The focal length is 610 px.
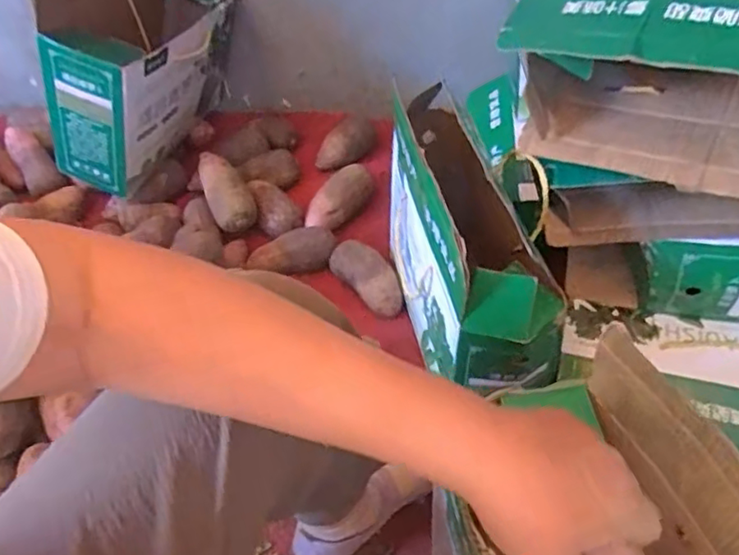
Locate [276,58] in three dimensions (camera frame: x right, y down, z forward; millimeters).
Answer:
(-181, -425, 1175)

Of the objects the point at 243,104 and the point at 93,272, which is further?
the point at 243,104

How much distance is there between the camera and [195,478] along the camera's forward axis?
383 mm

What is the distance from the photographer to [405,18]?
1172 millimetres

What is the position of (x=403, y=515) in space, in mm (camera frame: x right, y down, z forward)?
(43, 298, 758)

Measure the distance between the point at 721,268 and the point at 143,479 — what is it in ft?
2.039

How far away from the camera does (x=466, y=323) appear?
2.047 ft

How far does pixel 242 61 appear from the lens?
1.159m

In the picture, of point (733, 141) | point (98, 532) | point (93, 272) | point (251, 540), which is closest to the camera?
point (93, 272)

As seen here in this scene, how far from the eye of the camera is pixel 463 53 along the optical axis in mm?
1182

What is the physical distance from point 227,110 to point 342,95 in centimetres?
23.9

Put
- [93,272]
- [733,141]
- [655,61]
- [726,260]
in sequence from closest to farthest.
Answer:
[93,272], [655,61], [733,141], [726,260]

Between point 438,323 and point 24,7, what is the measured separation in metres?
0.898

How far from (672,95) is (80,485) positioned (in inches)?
25.08

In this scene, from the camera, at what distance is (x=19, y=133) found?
110.8cm

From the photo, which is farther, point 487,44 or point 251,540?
point 487,44

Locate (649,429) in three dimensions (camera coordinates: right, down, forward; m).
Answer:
(0.186, 0.101, 0.401)

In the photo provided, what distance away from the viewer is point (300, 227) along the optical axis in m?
1.006

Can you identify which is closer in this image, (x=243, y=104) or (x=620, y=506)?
(x=620, y=506)

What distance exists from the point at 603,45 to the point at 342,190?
23.08 inches

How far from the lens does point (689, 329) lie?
2.453 ft

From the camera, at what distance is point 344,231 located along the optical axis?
1072mm

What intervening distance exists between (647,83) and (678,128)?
0.232 ft
